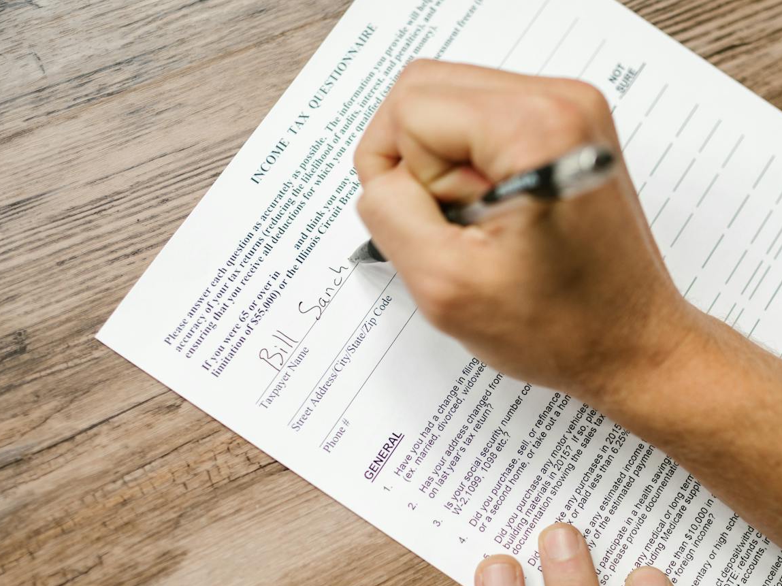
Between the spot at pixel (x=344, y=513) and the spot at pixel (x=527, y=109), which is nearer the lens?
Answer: spot at pixel (x=527, y=109)
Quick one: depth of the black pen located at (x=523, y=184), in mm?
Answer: 350
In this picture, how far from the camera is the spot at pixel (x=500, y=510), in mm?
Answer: 522
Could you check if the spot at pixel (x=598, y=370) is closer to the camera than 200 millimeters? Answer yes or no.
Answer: no
